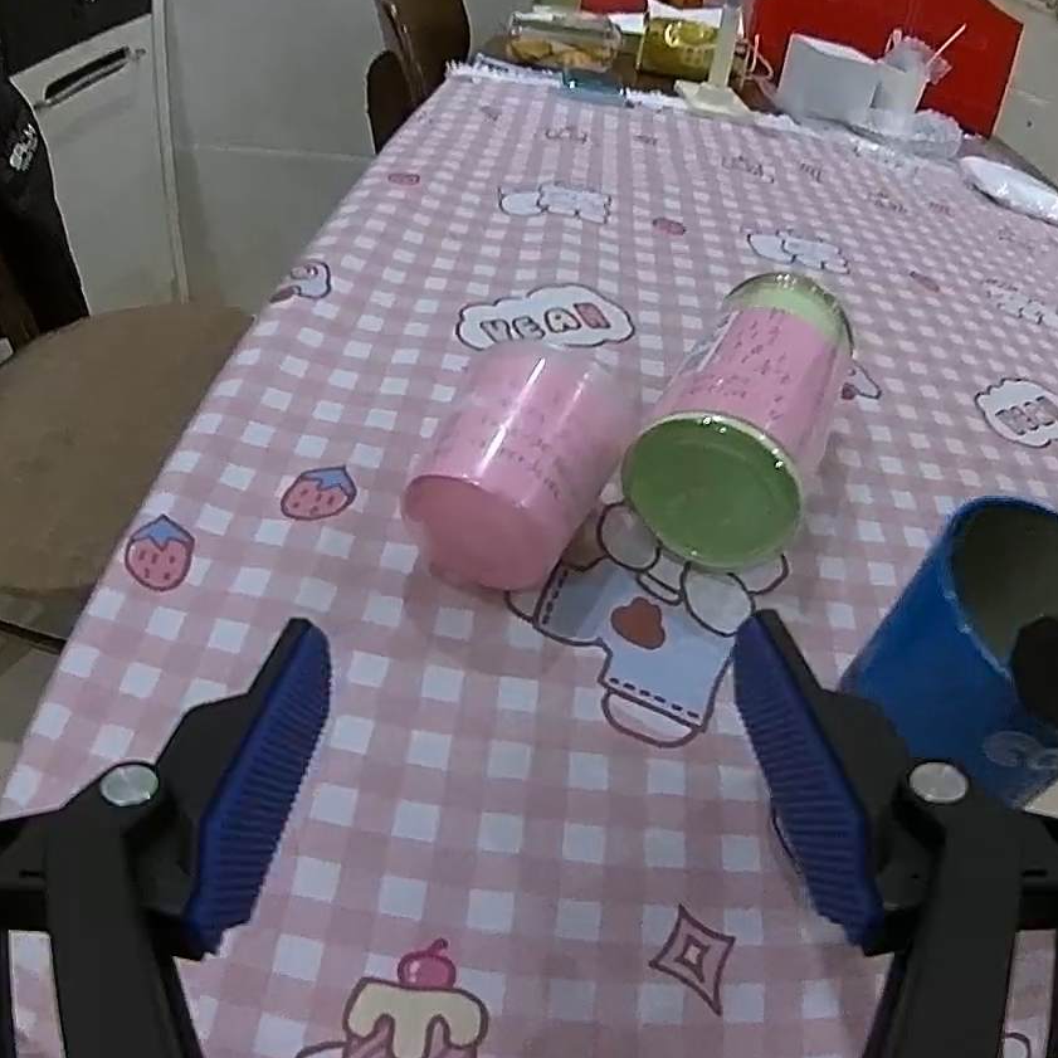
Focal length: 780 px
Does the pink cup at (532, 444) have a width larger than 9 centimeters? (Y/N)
N.

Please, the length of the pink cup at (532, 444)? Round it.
Approx. 9 centimeters.

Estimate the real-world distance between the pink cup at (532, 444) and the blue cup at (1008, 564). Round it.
Approx. 15 centimeters.

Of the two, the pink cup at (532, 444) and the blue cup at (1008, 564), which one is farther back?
The pink cup.

